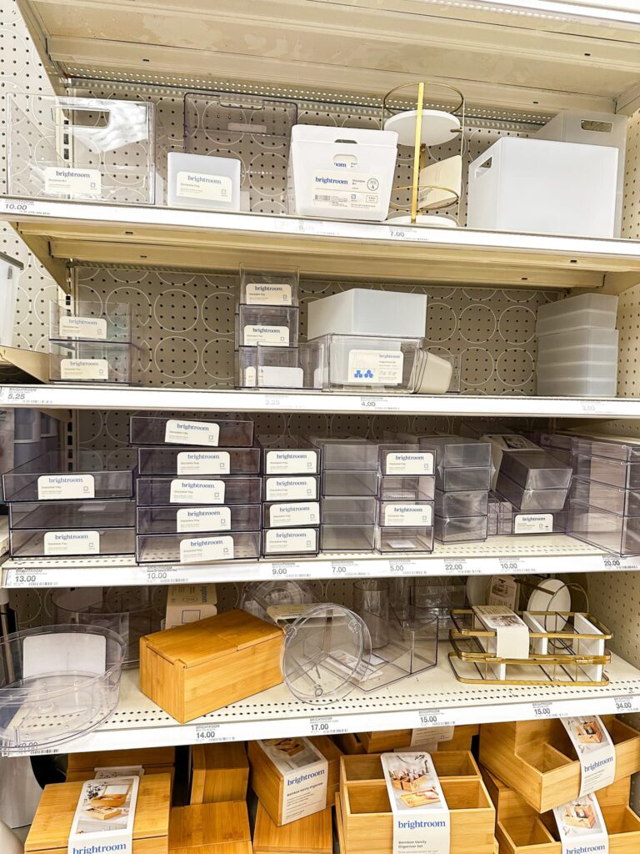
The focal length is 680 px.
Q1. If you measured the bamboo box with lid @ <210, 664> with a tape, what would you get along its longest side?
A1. Approximately 252 mm.

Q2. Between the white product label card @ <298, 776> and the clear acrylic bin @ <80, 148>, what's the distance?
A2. Roughly 1121 mm in a straight line.

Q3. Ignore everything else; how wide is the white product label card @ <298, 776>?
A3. Around 86 mm across.

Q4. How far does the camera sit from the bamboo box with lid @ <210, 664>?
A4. Its depth is about 1123 mm.

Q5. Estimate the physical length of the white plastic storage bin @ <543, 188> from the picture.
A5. That's around 261 mm.

